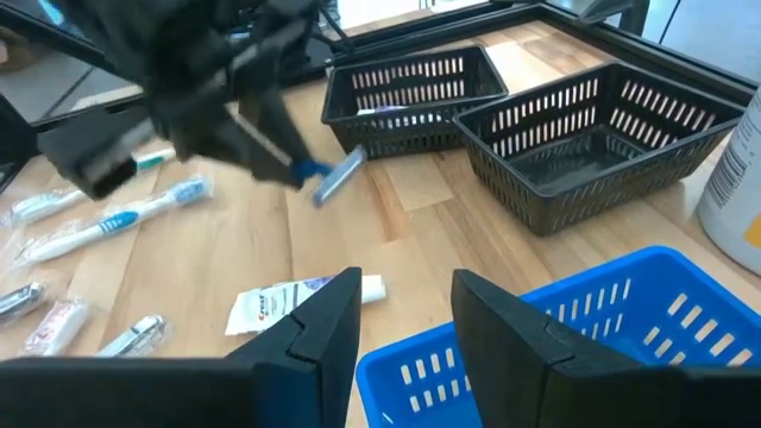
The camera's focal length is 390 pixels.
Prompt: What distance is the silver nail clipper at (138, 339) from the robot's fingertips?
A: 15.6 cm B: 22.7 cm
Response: B: 22.7 cm

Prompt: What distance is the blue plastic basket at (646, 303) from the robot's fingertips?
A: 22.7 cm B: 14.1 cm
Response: B: 14.1 cm

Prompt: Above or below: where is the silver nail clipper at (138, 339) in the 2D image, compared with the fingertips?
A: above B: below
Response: B: below

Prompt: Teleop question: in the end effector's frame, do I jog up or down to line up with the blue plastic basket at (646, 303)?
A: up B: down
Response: B: down

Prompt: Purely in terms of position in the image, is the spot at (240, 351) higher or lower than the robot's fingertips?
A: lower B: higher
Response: A: lower

